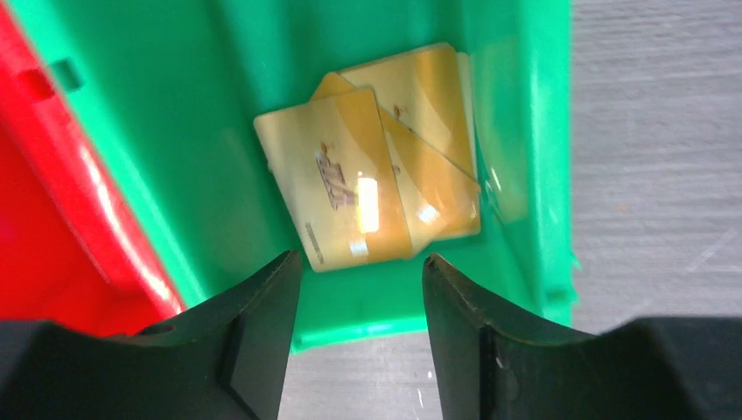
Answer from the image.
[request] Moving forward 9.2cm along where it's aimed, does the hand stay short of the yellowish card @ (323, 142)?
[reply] no
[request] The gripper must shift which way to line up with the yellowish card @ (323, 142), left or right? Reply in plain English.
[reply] The yellowish card @ (323, 142)? left.
